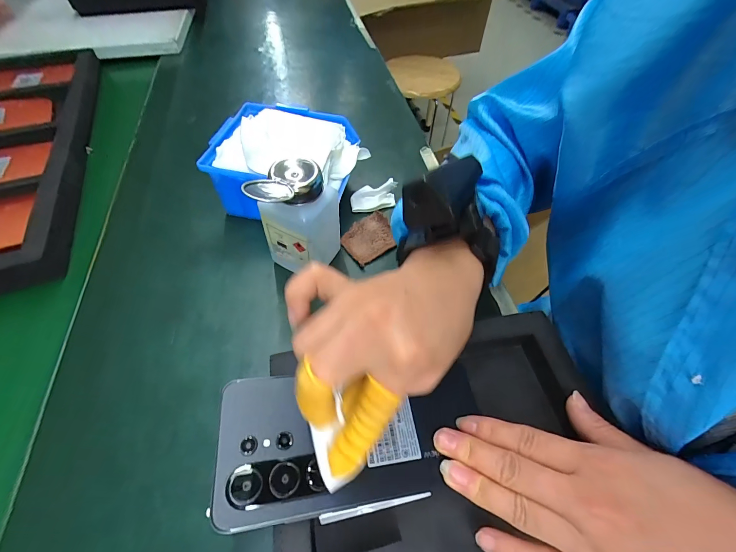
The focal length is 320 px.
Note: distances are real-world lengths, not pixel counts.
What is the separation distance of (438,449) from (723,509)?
0.412 ft

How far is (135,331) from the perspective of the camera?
26.9 cm

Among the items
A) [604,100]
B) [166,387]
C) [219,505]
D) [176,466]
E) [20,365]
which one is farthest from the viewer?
[20,365]

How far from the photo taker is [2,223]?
1.067 feet

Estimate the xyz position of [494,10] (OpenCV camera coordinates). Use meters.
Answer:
(0.711, -1.486, 1.795)

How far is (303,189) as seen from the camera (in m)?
0.236

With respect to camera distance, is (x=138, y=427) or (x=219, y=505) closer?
(x=219, y=505)

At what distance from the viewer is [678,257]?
6.35 inches

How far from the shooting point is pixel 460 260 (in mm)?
210

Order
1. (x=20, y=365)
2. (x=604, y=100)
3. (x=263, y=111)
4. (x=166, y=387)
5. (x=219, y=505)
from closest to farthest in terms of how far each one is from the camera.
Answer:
1. (x=219, y=505)
2. (x=604, y=100)
3. (x=166, y=387)
4. (x=20, y=365)
5. (x=263, y=111)

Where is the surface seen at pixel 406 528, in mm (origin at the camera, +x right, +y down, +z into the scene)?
(23, 153, 193)

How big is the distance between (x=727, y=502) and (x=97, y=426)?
35.1 cm

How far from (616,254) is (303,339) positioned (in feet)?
0.638

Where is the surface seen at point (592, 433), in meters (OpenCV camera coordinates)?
(0.136, 0.096, 0.194)

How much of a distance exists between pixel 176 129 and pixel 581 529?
1.876 feet

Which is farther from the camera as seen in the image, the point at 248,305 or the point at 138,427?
the point at 248,305

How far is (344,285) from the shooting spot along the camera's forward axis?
18.7 centimetres

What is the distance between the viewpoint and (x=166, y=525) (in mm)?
194

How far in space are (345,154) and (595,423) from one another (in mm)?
326

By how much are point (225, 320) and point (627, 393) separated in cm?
28.8

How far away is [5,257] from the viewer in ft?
0.965

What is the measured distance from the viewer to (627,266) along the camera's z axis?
0.606ft

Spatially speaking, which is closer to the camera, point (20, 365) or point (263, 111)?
point (20, 365)
